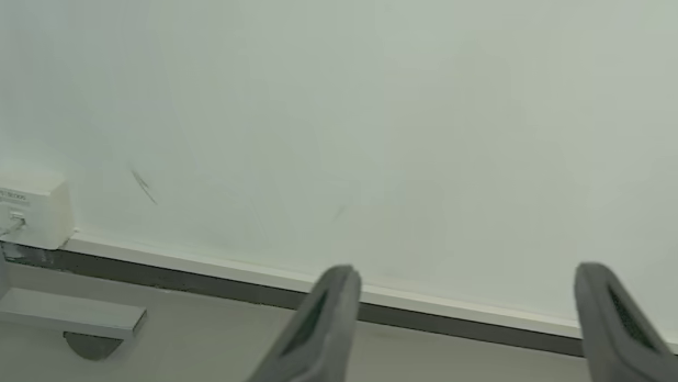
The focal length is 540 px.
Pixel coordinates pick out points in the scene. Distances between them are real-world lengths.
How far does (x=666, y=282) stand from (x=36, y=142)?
2.694 ft

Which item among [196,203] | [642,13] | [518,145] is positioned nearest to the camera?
[642,13]

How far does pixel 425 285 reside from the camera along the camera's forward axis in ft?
2.422

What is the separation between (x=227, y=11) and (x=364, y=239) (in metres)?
0.314

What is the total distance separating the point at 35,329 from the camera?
2.327 ft

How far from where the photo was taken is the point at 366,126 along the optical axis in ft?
2.051

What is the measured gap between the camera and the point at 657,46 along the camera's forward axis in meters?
0.523

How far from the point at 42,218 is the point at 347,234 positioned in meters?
0.358

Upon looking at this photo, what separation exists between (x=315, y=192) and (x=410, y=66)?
20.0cm

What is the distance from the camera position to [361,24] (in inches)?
22.31

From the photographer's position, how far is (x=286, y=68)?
0.606m

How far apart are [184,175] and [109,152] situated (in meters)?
0.088

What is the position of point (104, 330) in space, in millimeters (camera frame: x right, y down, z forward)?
(-250, 152, 635)

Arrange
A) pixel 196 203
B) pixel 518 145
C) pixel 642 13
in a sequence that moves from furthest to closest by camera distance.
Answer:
pixel 196 203
pixel 518 145
pixel 642 13

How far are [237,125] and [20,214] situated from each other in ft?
0.926

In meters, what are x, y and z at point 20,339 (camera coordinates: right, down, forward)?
(-0.367, 0.174, 0.696)

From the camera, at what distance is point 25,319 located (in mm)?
643

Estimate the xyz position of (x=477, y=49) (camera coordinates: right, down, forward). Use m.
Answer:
(0.145, -0.151, 0.560)

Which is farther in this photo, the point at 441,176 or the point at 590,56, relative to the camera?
the point at 441,176

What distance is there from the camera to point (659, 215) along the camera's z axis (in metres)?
0.624

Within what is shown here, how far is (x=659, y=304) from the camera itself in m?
0.696

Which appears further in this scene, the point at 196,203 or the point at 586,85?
the point at 196,203

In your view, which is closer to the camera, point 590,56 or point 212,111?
point 590,56
